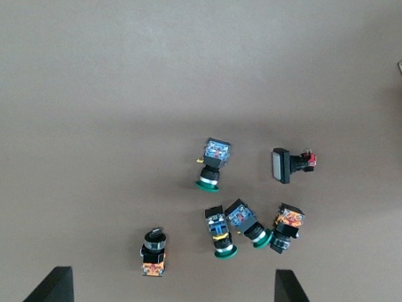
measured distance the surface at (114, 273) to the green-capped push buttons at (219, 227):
20.5 centimetres
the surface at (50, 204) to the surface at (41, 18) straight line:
28.5 centimetres
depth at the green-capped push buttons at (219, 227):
52.5 centimetres
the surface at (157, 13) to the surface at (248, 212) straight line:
32.4 centimetres
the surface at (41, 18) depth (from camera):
48.9 centimetres
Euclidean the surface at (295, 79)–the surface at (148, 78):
21.8 centimetres
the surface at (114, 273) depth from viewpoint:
58.0 centimetres
